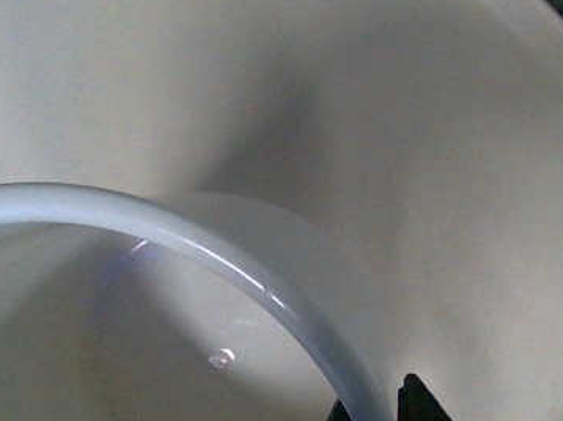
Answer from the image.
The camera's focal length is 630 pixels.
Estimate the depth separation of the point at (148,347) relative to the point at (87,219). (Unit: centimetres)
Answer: roughly 9.6 cm
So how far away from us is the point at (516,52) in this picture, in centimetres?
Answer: roughly 19.8 cm
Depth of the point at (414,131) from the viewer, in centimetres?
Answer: roughly 19.9 cm
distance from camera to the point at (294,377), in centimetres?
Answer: roughly 17.3 cm
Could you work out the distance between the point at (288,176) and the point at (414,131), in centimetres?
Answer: roughly 4.3 cm
